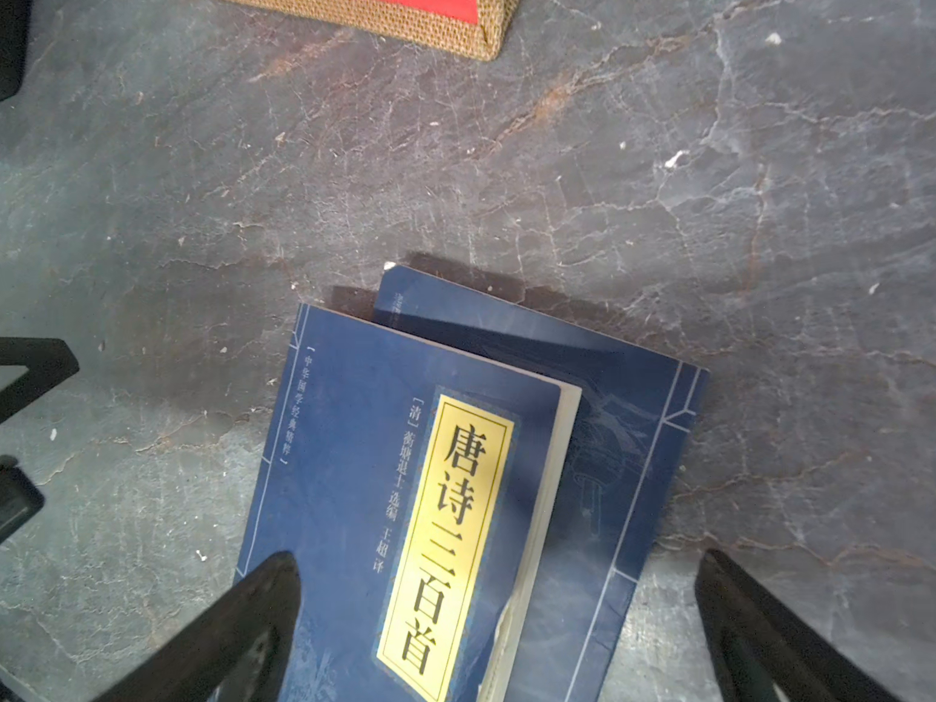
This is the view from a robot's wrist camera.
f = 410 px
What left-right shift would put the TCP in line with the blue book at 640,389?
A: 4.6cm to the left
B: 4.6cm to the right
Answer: B: 4.6cm to the right
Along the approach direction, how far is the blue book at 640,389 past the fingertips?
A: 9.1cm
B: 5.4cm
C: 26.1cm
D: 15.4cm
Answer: B: 5.4cm
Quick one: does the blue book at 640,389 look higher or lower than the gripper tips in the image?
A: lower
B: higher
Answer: B: higher
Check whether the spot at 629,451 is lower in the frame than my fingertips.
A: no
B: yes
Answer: A: no
